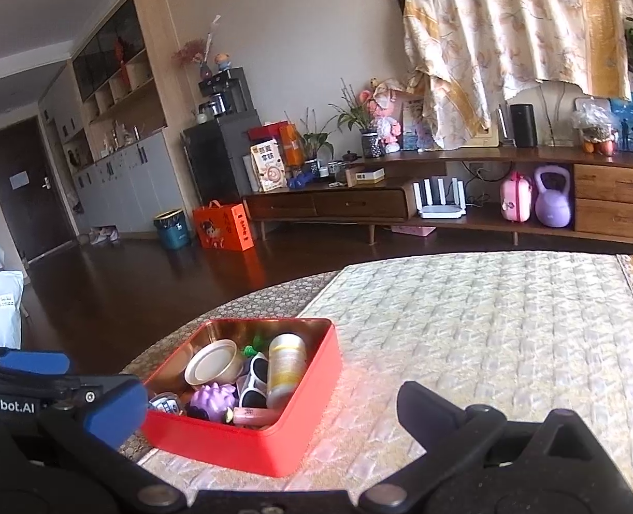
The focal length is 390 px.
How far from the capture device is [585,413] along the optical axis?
0.286 meters

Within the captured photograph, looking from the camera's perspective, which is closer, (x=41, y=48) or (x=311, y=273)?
(x=311, y=273)

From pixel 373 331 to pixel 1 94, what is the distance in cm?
516.1

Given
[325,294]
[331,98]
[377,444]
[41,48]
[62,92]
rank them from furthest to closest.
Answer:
1. [62,92]
2. [41,48]
3. [331,98]
4. [325,294]
5. [377,444]

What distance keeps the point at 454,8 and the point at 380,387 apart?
1.847 meters

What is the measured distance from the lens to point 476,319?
0.482m

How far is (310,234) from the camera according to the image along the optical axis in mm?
2562

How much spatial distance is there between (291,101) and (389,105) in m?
0.730

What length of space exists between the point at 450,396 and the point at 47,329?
2.616 metres

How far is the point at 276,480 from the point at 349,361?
186mm

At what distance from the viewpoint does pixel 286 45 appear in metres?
2.252

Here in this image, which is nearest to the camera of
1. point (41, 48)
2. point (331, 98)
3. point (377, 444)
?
point (377, 444)

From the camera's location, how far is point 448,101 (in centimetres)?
174.6

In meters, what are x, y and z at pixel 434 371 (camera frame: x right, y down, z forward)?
(0.135, 0.125, 0.407)

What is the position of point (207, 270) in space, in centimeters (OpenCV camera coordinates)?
(-68.1, 8.3, 236.9)

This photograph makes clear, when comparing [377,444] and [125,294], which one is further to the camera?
[125,294]

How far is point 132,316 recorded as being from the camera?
200.2 cm

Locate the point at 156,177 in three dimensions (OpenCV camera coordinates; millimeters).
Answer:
(-1368, -717, 3105)

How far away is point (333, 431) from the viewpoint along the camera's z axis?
0.354 meters

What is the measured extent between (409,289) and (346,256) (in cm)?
149.5

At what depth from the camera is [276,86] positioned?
2444mm

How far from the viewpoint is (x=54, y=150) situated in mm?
4311

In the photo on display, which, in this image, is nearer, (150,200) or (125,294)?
(125,294)
